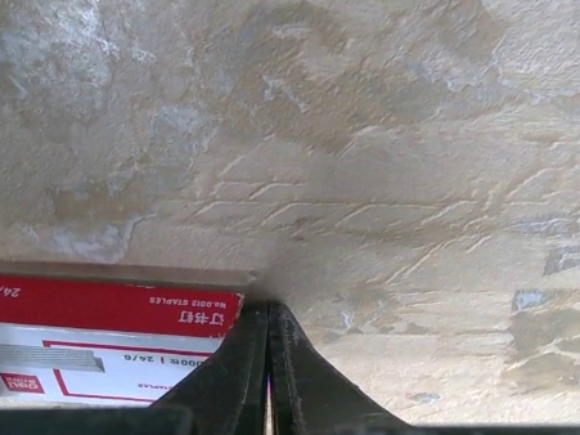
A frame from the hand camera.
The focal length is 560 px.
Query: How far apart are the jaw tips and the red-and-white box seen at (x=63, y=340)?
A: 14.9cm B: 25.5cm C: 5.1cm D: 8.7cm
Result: C: 5.1cm
